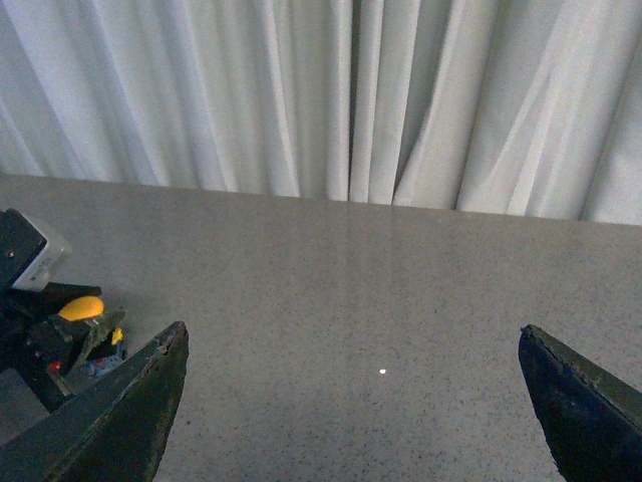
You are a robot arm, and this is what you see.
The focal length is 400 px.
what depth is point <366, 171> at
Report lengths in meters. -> It's about 0.63 meters away.
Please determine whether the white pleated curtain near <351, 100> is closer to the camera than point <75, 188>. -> Yes
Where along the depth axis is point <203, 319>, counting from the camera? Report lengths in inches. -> About 17 inches.
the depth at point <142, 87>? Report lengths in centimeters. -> 66 centimeters, roughly.
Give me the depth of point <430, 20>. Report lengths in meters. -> Depth: 0.50 meters.
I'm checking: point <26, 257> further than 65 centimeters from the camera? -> No
